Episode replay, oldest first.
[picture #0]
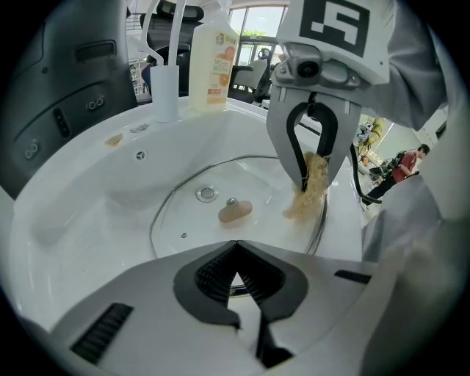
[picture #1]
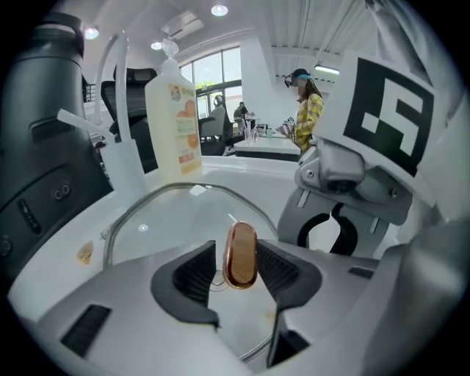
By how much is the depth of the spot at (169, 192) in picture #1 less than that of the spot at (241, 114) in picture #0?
9.9 centimetres.
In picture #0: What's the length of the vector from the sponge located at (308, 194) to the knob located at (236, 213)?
About 16.1 centimetres.
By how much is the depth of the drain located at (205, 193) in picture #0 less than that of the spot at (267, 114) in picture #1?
313.1 centimetres.
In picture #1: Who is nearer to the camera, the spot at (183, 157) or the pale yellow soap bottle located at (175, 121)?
The pale yellow soap bottle located at (175, 121).
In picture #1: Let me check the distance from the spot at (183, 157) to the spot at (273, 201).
About 23.4 centimetres.
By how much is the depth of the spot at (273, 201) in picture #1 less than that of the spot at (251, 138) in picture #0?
4.6 centimetres.
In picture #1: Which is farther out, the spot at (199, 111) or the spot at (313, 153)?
The spot at (199, 111).
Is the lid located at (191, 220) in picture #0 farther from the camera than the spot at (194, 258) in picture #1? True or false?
True.
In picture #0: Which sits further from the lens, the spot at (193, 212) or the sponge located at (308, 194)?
The spot at (193, 212).
